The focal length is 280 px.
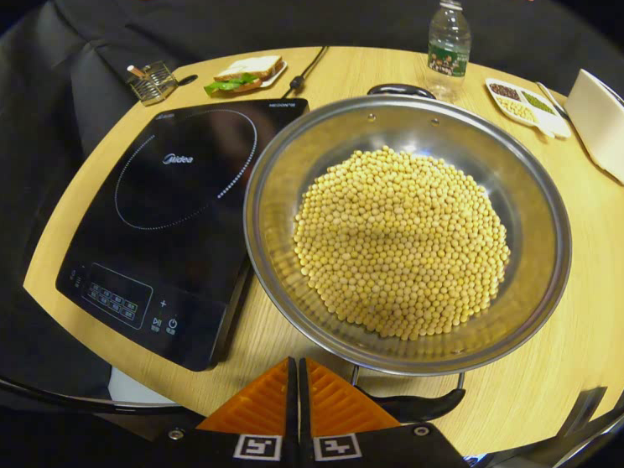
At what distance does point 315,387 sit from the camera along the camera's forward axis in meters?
0.105

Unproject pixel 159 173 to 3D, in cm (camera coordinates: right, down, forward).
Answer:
(-16.7, -7.9, 25.6)

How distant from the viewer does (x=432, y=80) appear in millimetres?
323

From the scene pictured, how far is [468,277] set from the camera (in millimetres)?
194

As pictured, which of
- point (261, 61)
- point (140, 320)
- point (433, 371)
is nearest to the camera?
point (433, 371)

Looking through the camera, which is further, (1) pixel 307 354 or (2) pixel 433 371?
(1) pixel 307 354

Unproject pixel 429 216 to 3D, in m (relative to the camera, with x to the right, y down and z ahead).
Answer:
(0.106, -0.018, 0.224)

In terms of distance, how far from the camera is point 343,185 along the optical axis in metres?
0.241

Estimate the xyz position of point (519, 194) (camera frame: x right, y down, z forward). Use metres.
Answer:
(0.199, -0.046, 0.198)

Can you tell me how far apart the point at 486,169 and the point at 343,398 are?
0.256m

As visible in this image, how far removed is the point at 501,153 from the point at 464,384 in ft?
0.790

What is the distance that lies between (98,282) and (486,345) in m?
0.336

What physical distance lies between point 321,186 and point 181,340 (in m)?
0.190

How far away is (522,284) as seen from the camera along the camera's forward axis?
0.167 meters

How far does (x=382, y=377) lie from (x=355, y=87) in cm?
45.0

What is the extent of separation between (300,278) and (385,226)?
8.8 centimetres

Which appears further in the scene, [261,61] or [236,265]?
[261,61]

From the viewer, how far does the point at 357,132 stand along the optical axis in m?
0.243

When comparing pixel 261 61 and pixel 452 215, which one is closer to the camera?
pixel 452 215

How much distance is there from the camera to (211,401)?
0.596ft

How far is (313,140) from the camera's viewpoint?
0.231 metres

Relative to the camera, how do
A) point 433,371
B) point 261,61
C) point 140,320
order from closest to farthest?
point 433,371 < point 140,320 < point 261,61

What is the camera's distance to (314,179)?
24.5 centimetres
